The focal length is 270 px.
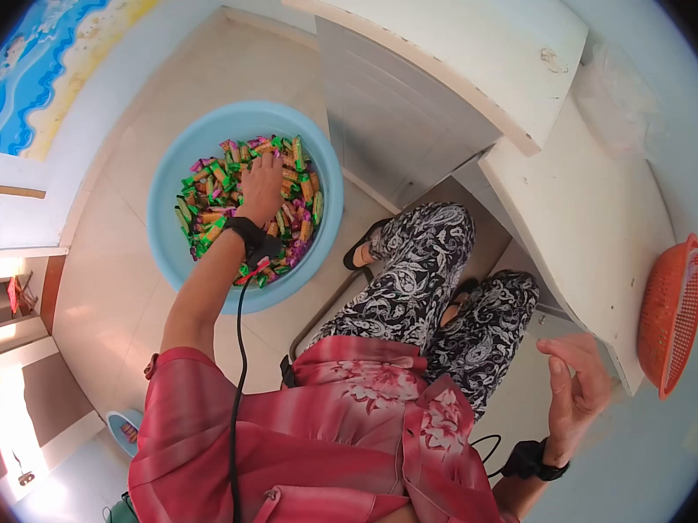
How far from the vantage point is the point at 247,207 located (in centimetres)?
43.0

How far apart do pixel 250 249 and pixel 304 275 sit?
0.132m

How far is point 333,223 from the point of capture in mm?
496

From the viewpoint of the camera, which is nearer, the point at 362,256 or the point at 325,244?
the point at 325,244

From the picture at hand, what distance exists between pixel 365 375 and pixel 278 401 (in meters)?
0.174

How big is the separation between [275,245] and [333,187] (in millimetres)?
158

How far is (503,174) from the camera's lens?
0.284 meters

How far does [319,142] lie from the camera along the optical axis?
1.607 feet

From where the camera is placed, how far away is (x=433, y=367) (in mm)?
492

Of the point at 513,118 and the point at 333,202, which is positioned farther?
the point at 333,202

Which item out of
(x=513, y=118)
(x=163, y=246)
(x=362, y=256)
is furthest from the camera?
(x=362, y=256)

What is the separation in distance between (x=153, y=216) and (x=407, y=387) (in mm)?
629

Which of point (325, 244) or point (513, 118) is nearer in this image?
point (513, 118)

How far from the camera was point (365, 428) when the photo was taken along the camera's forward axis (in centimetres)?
25.3

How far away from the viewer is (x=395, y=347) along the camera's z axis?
0.429 metres

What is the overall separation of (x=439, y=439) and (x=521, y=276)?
41.0 cm

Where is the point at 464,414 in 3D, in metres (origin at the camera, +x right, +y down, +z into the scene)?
(0.224, 0.292, 0.422)

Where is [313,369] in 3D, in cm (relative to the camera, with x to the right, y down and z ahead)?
(-5.9, 18.0, 41.9)

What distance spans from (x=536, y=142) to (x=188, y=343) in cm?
43.1

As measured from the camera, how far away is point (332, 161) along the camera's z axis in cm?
49.0

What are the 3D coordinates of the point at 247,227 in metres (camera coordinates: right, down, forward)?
(-0.165, -0.056, 0.413)

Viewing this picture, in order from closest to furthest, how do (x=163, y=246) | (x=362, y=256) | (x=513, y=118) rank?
(x=513, y=118)
(x=163, y=246)
(x=362, y=256)

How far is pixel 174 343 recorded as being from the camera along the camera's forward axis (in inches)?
10.53
